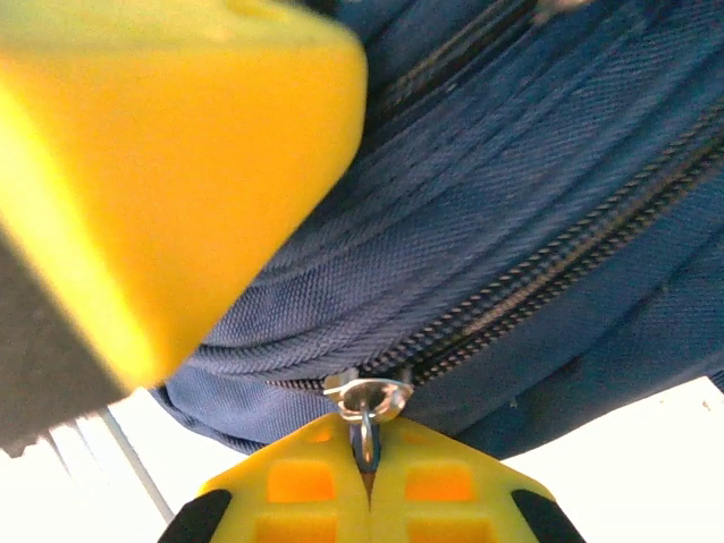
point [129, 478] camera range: 0.28 metres
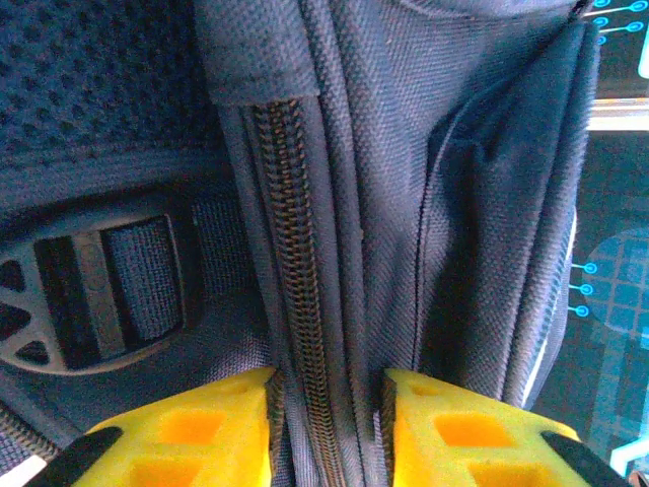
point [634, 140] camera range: 0.67 metres
